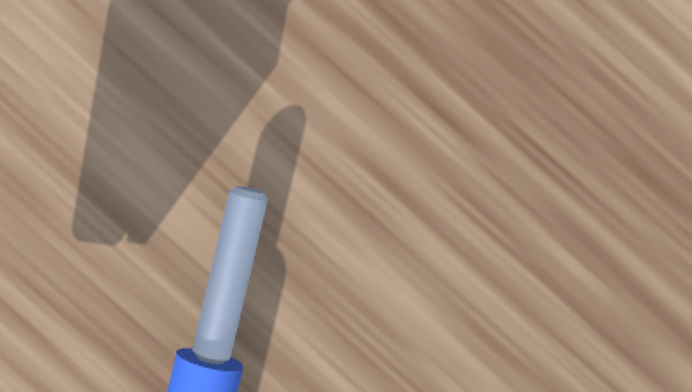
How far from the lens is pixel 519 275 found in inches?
5.37

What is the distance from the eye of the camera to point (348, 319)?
5.40 inches

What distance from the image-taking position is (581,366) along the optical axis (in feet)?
0.451

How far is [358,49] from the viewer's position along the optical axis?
13.4 cm

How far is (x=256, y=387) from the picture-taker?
0.453 ft

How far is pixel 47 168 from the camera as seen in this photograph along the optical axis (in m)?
0.136

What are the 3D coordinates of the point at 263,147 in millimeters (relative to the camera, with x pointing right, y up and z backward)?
(-8, 5, -135)

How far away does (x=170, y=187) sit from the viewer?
136mm

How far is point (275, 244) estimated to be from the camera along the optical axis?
0.447 ft

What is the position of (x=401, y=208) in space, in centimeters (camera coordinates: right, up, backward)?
(0.6, -0.1, -13.6)

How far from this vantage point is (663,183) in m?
0.135
